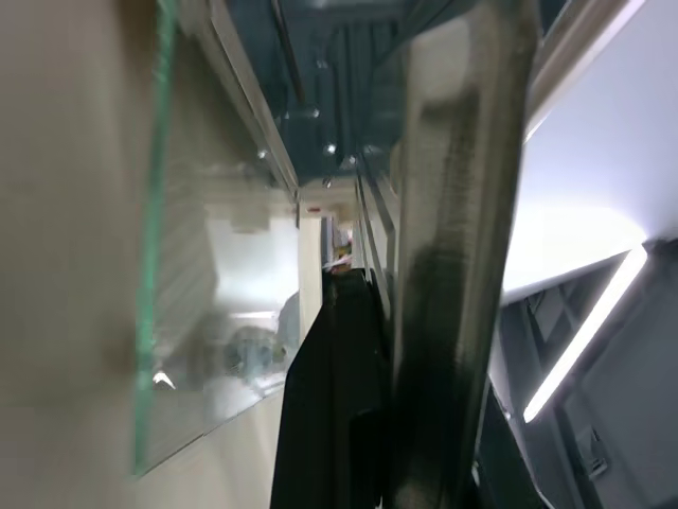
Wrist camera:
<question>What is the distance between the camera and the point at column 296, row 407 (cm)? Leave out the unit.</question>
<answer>6.2</answer>
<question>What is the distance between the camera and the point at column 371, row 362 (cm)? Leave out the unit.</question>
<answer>6.4</answer>
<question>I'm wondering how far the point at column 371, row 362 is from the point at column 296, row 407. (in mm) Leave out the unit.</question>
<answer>13</answer>
